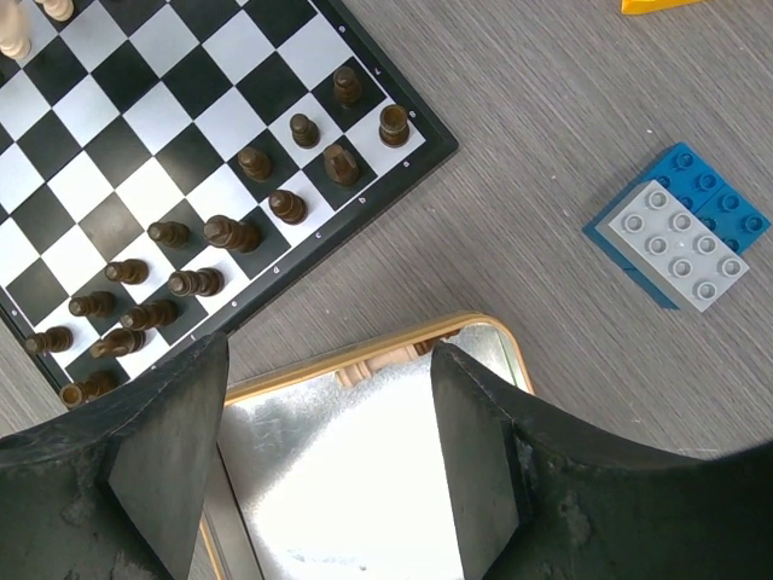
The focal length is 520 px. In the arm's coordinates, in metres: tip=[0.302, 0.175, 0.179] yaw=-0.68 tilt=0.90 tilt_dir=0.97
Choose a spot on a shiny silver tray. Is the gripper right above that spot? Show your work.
Shiny silver tray: at (327, 502)
Spot straight below the gripper: (358, 323)
Offset right in the image ~ -0.018 m
Offset up in the image ~ -0.110 m
Image right, in the arm's axes = (cos(yaw), sin(yaw)) = (cos(-0.68), sin(-0.68)) = (0.778, -0.629)
Image up, in the arm's axes = (-sin(yaw), cos(yaw)) = (0.629, 0.778)
Move = offset right * image right + offset up * image up = -0.018 * (0.778, -0.629) + (-0.110) * (0.629, 0.778) = (-0.083, -0.074) m
Goal = tip + move = (0.302, 0.175) + (-0.083, -0.074) = (0.219, 0.101) m
Length of the move = sqrt((-0.083)**2 + (-0.074)**2) = 0.111 m
Lined up (within 0.02 m)? 0.111 >= 0.02, so no
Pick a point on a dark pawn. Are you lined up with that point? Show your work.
Dark pawn: at (289, 208)
Spot straight below the gripper: (358, 323)
Offset right in the image ~ -0.032 m
Offset up in the image ~ 0.060 m
Image right, in the arm's axes = (cos(yaw), sin(yaw)) = (cos(-0.68), sin(-0.68)) = (0.778, -0.629)
Image up, in the arm's axes = (-sin(yaw), cos(yaw)) = (0.629, 0.778)
Move = offset right * image right + offset up * image up = -0.032 * (0.778, -0.629) + 0.060 * (0.629, 0.778) = (0.013, 0.067) m
Goal = tip + move = (0.302, 0.175) + (0.013, 0.067) = (0.315, 0.242) m
Length of the move = sqrt(0.013**2 + 0.067**2) = 0.068 m
Lined up (within 0.02 m)? 0.068 >= 0.02, so no
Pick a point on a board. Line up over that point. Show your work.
Board: at (86, 151)
Spot straight below the gripper: (358, 323)
Offset right in the image ~ -0.164 m
Offset up in the image ~ 0.103 m
Image right, in the arm's axes = (cos(yaw), sin(yaw)) = (cos(-0.68), sin(-0.68)) = (0.778, -0.629)
Image up, in the arm's axes = (-sin(yaw), cos(yaw)) = (0.629, 0.778)
Move = offset right * image right + offset up * image up = -0.164 * (0.778, -0.629) + 0.103 * (0.629, 0.778) = (-0.063, 0.183) m
Goal = tip + move = (0.302, 0.175) + (-0.063, 0.183) = (0.239, 0.358) m
Length of the move = sqrt((-0.063)**2 + 0.183**2) = 0.194 m
Lined up already (within 0.02 m)? 0.194 >= 0.02, so no
